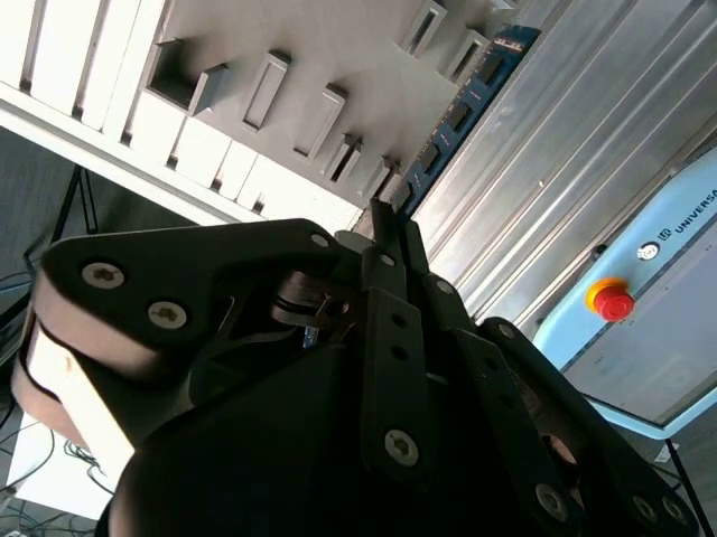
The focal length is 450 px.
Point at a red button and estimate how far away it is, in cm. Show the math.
Pixel: (613, 302)
Endpoints: (600, 290), (626, 316)
Apparent span = √((626 − 600)² + (316 − 290)²) = 37 px
Physical span ≈ 3.1 cm
Depth = focal length × physical span / apparent span = 450 × 3.1 / 37 = 37.7 cm
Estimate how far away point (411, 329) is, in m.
0.10
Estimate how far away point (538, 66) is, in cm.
32.6
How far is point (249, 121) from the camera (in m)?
0.34
